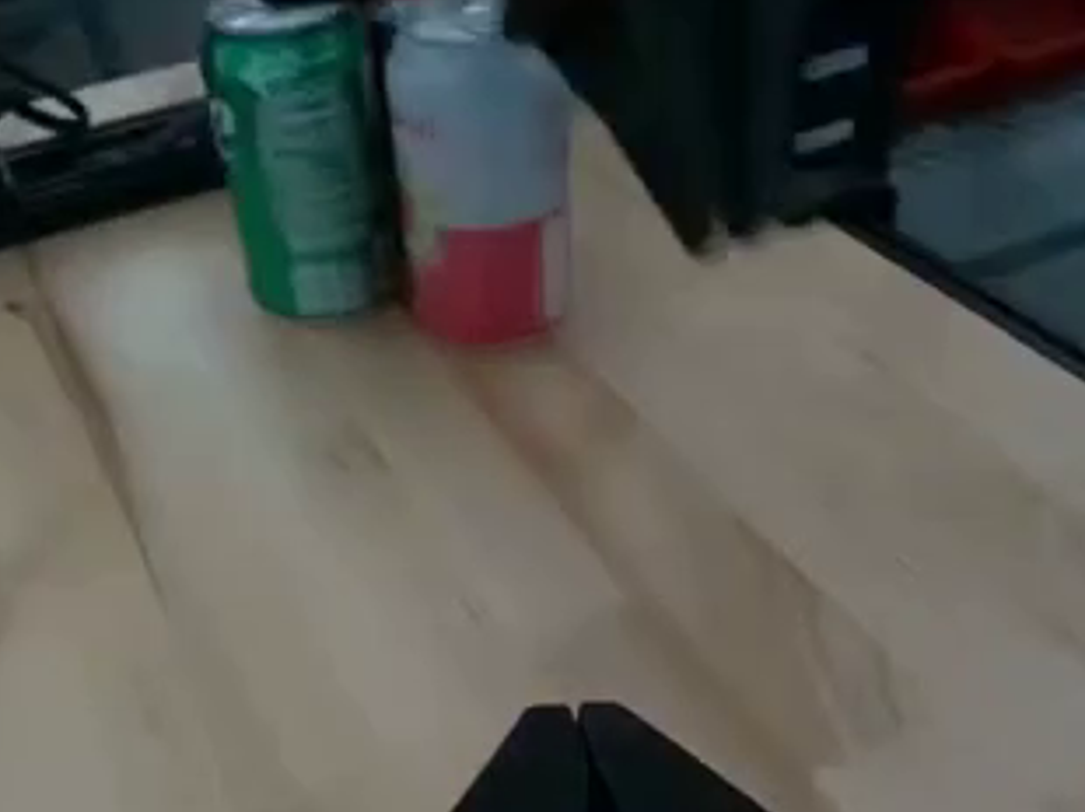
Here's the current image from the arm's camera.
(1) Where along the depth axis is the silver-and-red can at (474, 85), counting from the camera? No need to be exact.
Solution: approximately 15in
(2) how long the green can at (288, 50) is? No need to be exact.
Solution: approximately 5in
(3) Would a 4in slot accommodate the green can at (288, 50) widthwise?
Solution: yes
